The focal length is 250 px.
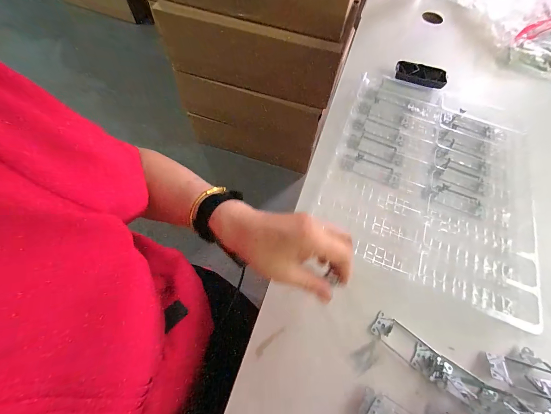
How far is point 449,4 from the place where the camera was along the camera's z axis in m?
0.73

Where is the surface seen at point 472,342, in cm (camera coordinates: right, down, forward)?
(26.5, 18.2, 32.9)

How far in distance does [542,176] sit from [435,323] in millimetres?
376

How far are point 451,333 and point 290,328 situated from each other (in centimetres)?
22.1

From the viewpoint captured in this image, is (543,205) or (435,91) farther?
(435,91)

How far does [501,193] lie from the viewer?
0.44 metres

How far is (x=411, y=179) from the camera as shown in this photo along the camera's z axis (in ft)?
1.45

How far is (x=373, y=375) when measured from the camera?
1.004ft

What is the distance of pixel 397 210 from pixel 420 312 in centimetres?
15.8

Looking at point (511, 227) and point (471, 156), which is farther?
point (471, 156)

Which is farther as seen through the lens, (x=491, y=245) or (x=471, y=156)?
(x=471, y=156)

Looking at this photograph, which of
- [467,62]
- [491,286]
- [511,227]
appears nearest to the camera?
[491,286]

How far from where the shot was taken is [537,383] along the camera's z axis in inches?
11.96

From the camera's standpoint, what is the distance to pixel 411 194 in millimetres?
429

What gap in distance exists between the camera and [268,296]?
0.35 m

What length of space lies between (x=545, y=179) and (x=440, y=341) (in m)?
0.39

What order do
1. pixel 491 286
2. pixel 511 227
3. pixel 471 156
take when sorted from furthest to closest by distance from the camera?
pixel 471 156
pixel 511 227
pixel 491 286

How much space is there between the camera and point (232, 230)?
0.883 feet

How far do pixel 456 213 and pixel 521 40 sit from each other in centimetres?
58.1

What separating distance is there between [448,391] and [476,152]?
16.10 inches

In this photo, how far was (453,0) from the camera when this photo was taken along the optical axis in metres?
0.75

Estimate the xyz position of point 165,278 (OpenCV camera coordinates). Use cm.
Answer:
(-16.2, 10.4, 37.3)

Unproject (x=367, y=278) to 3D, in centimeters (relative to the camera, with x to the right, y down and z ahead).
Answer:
(13.8, 10.7, 37.0)
